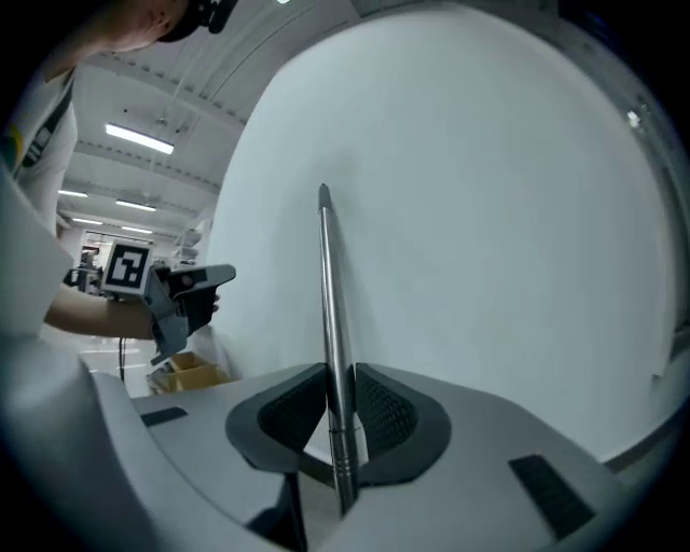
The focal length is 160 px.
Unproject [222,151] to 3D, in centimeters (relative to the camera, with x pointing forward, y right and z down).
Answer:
(202.2, -212.7, -218.0)

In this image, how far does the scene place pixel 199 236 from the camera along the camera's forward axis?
2998 millimetres

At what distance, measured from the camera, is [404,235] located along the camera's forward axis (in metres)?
0.23

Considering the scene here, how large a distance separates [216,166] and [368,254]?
149.32 inches

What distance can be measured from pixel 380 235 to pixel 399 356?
0.18m

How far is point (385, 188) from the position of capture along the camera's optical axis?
0.25 meters

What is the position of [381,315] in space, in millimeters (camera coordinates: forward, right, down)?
(228, 52, 56)

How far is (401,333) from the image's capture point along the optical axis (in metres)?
0.21

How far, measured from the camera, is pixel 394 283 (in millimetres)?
226

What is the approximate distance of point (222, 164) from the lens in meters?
2.27

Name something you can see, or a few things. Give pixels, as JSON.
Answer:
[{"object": "metal handle", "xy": [327, 290]}]

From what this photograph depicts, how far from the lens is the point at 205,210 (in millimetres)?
3166

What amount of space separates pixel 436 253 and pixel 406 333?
0.12 metres

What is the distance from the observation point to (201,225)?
3158 mm

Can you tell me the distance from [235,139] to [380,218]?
3309mm
